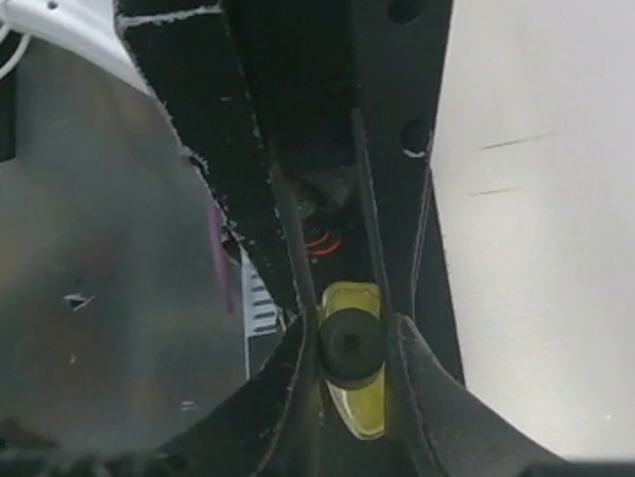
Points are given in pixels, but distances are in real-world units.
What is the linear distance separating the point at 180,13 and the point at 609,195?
46.5 cm

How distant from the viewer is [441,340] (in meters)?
0.516

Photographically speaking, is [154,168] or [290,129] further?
[154,168]

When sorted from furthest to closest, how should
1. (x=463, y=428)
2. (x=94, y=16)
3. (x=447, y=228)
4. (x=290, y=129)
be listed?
(x=447, y=228) > (x=94, y=16) > (x=290, y=129) > (x=463, y=428)

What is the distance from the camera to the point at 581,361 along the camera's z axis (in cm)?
48.4

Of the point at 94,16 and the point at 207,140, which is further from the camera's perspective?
the point at 94,16

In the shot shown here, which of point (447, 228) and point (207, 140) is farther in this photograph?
point (447, 228)

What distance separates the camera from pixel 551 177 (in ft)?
1.770

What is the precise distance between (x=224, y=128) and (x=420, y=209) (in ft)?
0.169

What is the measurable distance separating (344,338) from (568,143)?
18.29 inches

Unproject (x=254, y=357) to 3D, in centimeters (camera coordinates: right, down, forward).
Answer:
(-4.8, 9.3, 54.2)

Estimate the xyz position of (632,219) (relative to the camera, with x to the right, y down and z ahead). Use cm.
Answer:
(24.1, -1.4, 51.1)

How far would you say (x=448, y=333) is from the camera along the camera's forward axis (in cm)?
51.6

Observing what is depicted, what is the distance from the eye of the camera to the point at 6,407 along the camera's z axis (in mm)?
585

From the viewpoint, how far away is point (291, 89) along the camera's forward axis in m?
0.175

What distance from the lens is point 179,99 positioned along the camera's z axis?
14.9 cm

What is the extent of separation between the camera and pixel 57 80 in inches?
27.44

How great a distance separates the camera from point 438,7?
139mm

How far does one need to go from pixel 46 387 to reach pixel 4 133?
0.822ft

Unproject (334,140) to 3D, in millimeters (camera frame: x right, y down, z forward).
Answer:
(5, -28, 198)

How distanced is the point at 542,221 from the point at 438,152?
10.4cm

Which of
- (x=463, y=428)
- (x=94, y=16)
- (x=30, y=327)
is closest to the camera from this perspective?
(x=463, y=428)

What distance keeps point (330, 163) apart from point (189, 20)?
81 mm
